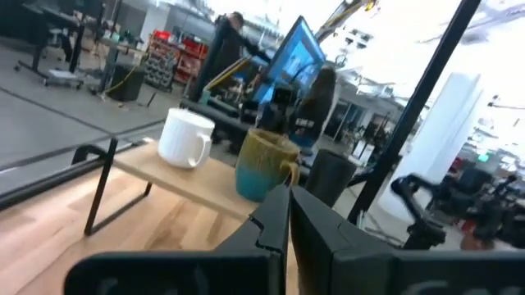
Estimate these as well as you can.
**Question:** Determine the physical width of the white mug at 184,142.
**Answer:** about 8.8cm

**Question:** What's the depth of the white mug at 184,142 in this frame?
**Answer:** about 47.0cm

